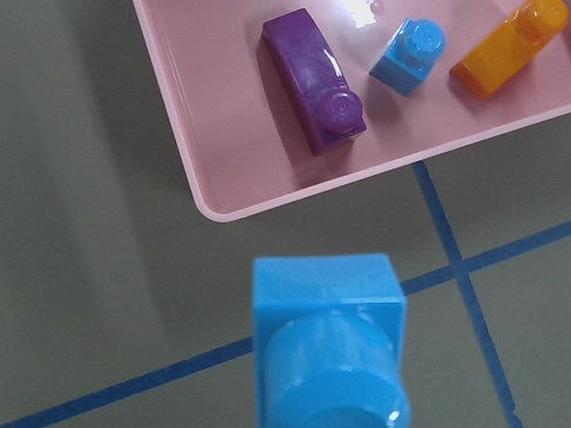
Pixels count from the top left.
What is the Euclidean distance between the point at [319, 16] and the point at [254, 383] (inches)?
10.1 inches.
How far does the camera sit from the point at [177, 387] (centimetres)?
36.5 centimetres.
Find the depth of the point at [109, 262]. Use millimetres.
367 millimetres.
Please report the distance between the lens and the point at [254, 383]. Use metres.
0.370 metres.
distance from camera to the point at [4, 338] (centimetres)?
35.8 centimetres.
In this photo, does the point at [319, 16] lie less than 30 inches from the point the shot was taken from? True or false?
True.
